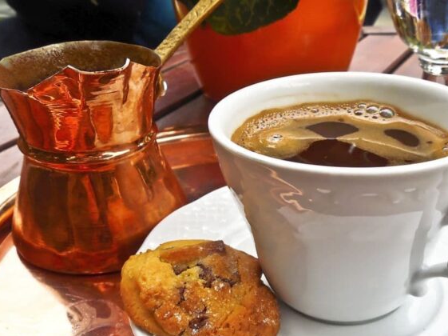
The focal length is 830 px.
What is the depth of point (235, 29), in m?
0.33
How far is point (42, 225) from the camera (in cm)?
25.6
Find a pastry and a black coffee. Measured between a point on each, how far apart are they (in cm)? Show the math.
Pastry: at (200, 296), depth ~ 22.0 cm
Black coffee: at (345, 134), depth ~ 24.9 cm
Offset in the image plane ~ 6.1 cm
Depth offset = 24.9 - 22.0 = 2.9 cm
Distance = sqrt(offset in the image plane**2 + depth offset**2) = sqrt(6.1**2 + 2.9**2) = 6.8 cm
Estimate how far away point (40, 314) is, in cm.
24.0
